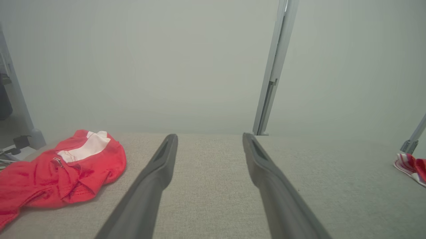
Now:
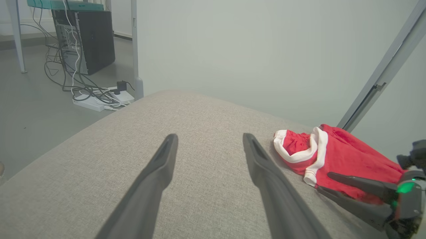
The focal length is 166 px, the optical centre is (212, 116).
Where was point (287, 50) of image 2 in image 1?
[190, 67]
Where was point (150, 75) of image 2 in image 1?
[48, 123]
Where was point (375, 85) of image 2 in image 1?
[270, 81]
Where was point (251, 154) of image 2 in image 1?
on the gripper
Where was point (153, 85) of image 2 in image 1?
[55, 133]
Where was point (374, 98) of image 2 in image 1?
[273, 92]
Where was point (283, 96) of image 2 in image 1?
[201, 110]
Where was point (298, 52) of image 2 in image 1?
[200, 67]
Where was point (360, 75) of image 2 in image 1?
[256, 76]
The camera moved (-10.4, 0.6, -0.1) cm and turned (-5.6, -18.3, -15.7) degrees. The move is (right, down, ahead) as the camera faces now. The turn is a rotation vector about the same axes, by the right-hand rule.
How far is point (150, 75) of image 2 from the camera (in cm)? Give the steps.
Same point in image 1: (48, 123)
Lens distortion: too large to triangulate
Estimated depth ≈ 84.2 cm
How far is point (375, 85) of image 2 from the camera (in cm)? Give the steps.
Same point in image 1: (270, 81)
Lens distortion: too large to triangulate
Estimated depth ≈ 59.9 cm
